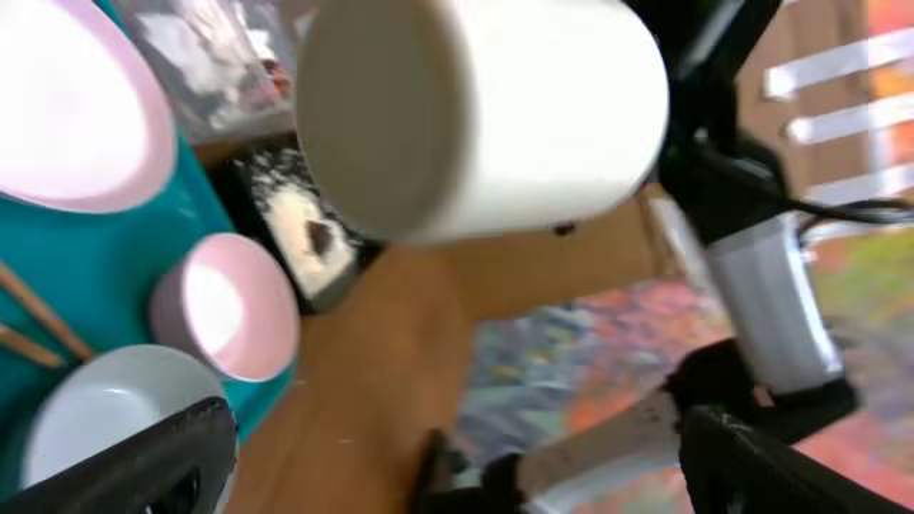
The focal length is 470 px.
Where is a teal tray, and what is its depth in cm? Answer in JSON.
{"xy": [90, 259], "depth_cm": 30.7}
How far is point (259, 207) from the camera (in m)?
0.447
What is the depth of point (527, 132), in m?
0.097
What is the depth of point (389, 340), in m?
0.677
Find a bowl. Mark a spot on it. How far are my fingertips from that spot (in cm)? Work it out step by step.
Where the fingertips would meet: pixel (454, 422), depth: about 9.5 cm
Bowl: pixel (223, 309), depth: about 39.9 cm
Forward = object depth - fingertip depth = 39.9 - 9.5 = 30.4 cm
Right of the fingertips: about -20.2 cm
Down from the fingertips: about 1.0 cm
Straight-line distance = sqrt(forward^2 + right^2 + down^2) = sqrt(30.4^2 + (-20.2)^2 + 1.0^2) = 36.5 cm
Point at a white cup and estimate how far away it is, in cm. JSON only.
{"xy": [483, 104], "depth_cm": 8.6}
